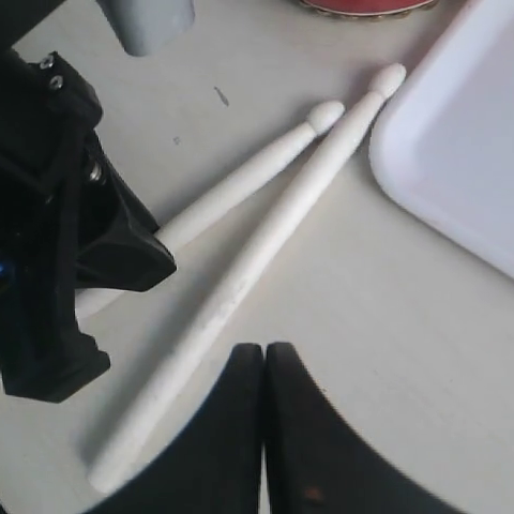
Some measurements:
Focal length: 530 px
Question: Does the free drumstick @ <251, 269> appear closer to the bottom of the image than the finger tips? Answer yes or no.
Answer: no

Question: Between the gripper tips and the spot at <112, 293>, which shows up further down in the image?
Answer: the gripper tips

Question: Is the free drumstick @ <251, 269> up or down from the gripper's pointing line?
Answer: down

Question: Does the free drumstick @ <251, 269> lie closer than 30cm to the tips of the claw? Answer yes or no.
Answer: yes

